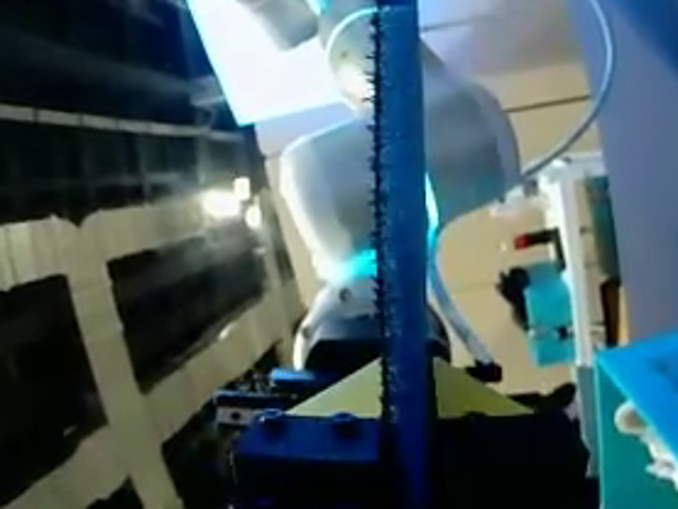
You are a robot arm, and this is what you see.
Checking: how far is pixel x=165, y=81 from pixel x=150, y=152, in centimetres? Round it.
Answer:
76 cm
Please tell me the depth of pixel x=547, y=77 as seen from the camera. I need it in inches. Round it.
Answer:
79 in
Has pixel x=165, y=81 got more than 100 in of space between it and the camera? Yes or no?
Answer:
yes
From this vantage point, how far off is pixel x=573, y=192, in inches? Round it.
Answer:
64 in
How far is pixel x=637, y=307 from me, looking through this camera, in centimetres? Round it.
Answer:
79 cm
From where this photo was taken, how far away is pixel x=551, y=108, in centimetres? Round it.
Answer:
204 cm
